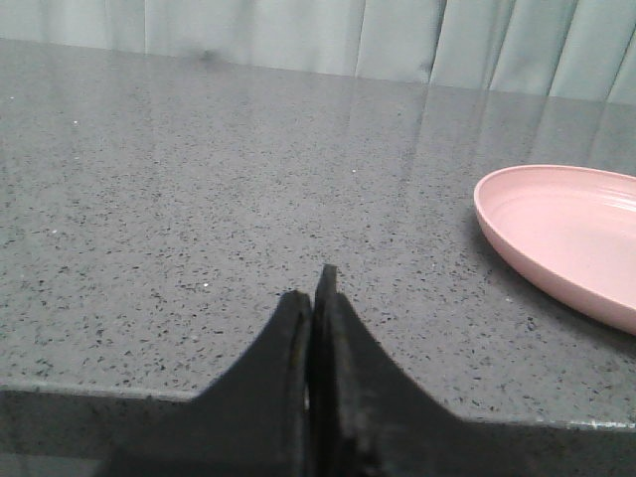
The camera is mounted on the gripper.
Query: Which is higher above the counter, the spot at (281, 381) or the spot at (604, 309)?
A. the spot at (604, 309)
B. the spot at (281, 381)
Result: B
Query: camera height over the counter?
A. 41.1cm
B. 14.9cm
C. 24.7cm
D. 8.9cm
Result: B
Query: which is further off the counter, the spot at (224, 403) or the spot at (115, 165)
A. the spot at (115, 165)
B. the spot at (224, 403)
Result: B
